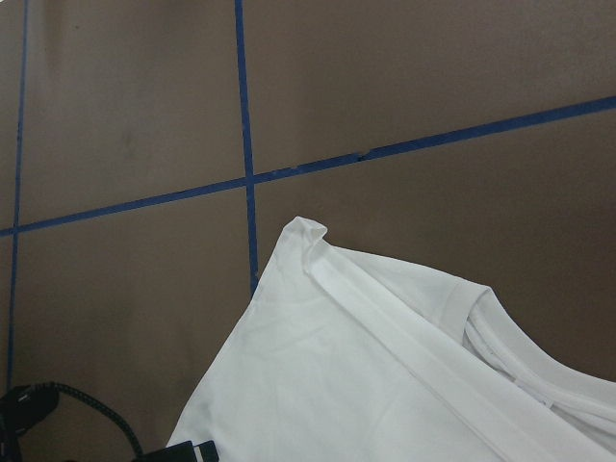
camera distance difference the surface at (278, 267) vs the surface at (394, 434) = 64 mm
d(the surface at (581, 23), the surface at (275, 253)) = 334 mm
distance from camera to the surface at (581, 23) = 366 mm
